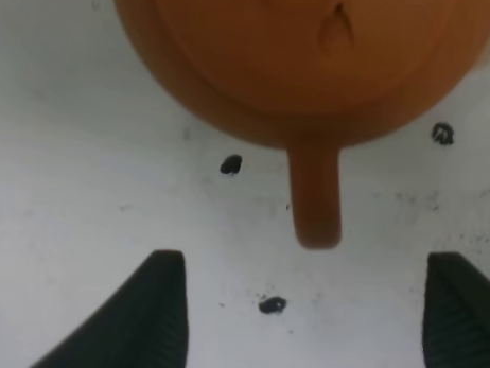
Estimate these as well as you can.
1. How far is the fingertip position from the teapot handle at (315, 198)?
The fingertips are 2.2cm from the teapot handle at (315, 198).
